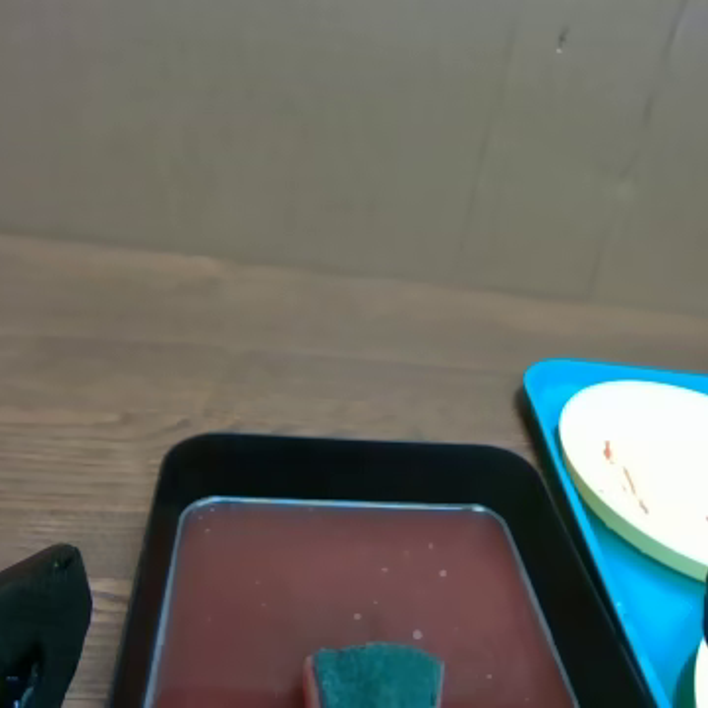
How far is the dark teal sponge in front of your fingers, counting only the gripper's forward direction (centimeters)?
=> About 8.6 centimetres
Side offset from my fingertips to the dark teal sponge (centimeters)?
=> 0.7 centimetres to the left
